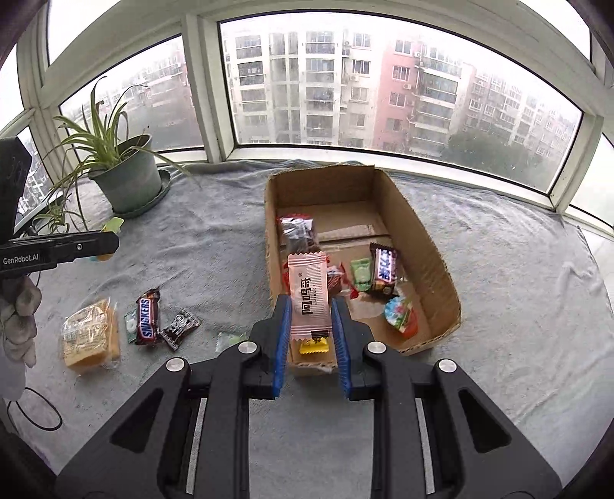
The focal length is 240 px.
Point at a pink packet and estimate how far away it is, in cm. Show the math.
Position in the image: (306, 267)
Edges: (305, 254), (311, 337)
Size in pixels = sqrt((311 - 305)**2 + (337 - 254)**2) = 83 px
Actual size ~ 4.4 cm
Distance = focal length * actual size / size in pixels = 240 * 4.4 / 83 = 12.7 cm
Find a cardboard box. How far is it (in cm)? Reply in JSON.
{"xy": [355, 205], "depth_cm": 35.7}
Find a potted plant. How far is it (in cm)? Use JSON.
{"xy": [124, 170], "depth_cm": 29.9}
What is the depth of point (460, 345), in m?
0.210
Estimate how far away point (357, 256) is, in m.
0.294
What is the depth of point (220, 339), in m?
0.225
